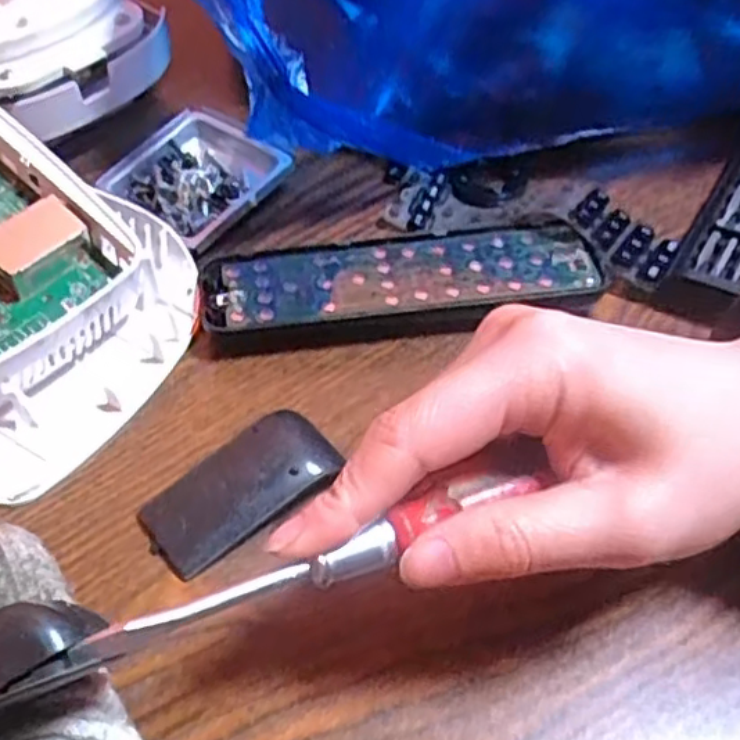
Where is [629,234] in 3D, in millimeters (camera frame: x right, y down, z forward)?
(104, -53, 364)

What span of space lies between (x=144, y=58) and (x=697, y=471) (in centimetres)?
33.4

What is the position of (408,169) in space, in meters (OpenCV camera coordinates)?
(0.015, -0.089, 0.396)

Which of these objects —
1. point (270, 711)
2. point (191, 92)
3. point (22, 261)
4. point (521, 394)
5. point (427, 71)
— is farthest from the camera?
point (191, 92)

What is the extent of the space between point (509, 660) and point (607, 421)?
0.299 feet

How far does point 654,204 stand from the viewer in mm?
391

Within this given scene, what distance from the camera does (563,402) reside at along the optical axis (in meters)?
0.192

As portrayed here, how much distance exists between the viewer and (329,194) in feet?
1.299

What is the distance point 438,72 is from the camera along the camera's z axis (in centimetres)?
39.0

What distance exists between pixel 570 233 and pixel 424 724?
0.677 feet

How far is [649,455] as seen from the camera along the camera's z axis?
0.193 meters

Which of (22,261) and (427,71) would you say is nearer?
(22,261)

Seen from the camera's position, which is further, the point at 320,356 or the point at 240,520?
the point at 320,356

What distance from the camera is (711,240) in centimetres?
35.6

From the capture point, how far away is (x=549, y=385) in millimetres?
189

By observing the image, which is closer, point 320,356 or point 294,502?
point 294,502

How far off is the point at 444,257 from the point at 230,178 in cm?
11.2

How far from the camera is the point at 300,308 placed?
324mm

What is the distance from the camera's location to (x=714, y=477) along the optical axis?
0.198 meters

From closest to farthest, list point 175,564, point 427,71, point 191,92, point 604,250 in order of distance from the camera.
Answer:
point 175,564
point 604,250
point 427,71
point 191,92

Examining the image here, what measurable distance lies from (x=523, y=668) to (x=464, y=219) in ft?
0.683

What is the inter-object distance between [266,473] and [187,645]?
0.204 feet

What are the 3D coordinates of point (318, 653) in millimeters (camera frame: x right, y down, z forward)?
(-16, 87, 243)
